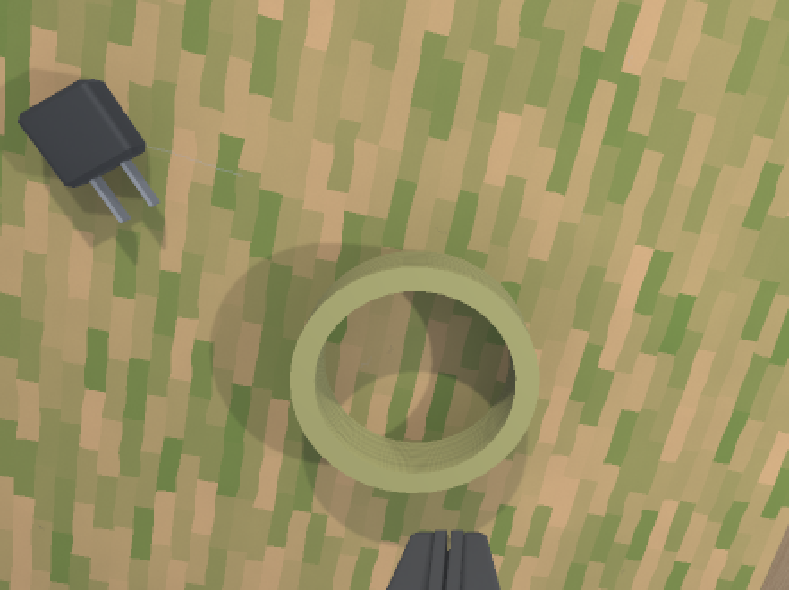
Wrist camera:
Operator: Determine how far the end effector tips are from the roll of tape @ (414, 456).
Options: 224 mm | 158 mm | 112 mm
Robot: 158 mm
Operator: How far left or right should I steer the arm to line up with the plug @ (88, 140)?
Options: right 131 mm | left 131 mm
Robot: left 131 mm
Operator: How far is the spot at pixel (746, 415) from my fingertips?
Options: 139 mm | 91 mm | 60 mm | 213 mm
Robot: 213 mm
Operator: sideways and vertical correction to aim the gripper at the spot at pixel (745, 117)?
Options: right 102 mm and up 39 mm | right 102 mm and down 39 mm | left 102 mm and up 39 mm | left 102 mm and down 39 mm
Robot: right 102 mm and up 39 mm
